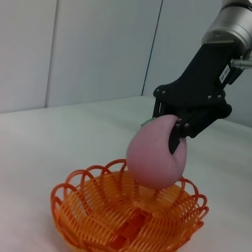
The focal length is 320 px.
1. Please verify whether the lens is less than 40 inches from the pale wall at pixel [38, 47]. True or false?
True.
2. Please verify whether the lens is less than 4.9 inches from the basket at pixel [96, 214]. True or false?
False.
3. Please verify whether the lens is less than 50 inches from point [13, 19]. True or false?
True.
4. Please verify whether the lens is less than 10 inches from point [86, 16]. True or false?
False.
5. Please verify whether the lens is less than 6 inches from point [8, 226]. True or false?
False.
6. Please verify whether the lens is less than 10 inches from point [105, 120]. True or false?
False.
